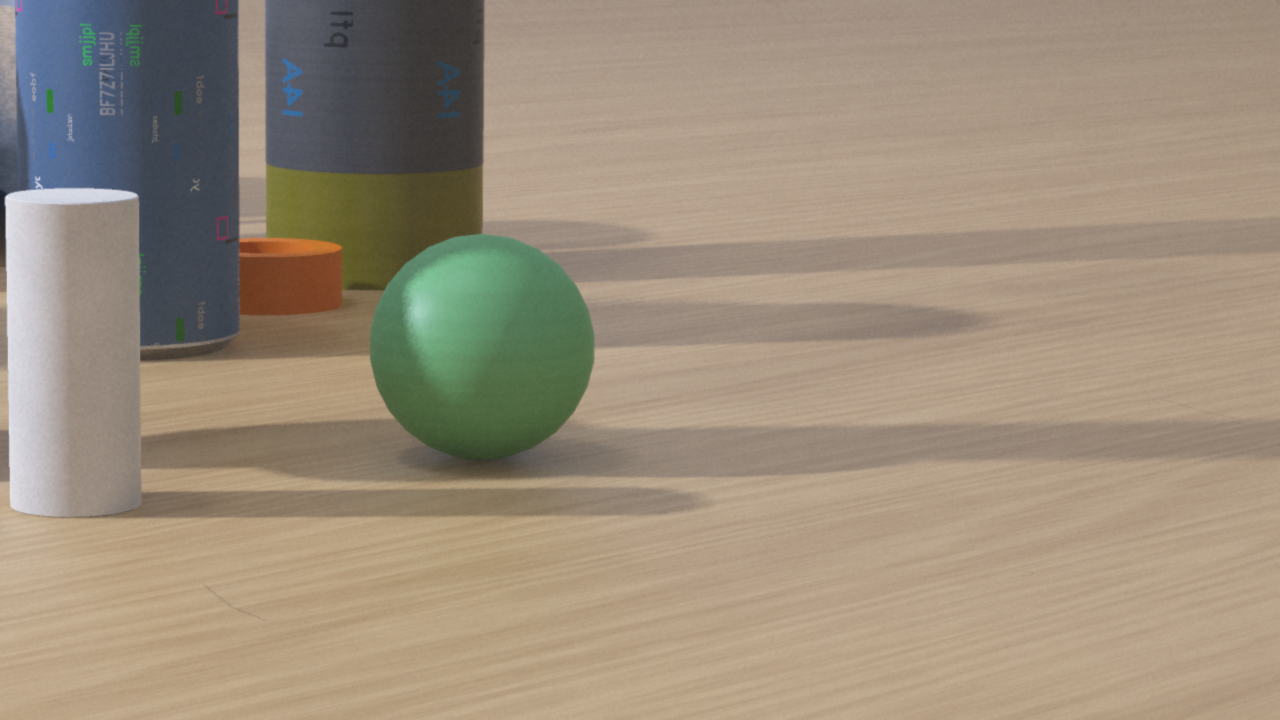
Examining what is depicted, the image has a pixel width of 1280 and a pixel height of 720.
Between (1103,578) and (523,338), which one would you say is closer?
(1103,578)

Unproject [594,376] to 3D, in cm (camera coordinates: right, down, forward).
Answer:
(-1.3, 0.5, 98.5)

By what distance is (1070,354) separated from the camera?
3.409 ft

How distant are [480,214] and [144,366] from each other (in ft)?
0.717

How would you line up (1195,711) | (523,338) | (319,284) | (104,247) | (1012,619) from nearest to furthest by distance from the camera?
(1195,711), (1012,619), (104,247), (523,338), (319,284)

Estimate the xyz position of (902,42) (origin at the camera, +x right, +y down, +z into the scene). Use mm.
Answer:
(193, -233, 2485)

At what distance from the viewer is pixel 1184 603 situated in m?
0.709

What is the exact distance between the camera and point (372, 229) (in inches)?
45.36

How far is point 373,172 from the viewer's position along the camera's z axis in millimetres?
1149

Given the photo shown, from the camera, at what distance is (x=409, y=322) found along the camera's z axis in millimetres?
831

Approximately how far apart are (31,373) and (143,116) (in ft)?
0.736

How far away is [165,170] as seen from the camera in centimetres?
99.1

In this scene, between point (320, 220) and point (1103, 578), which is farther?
point (320, 220)

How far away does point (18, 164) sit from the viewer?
3.314 feet

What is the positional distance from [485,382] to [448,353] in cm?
1.1

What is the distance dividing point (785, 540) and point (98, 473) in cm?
15.9

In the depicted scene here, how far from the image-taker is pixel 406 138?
1.150 metres
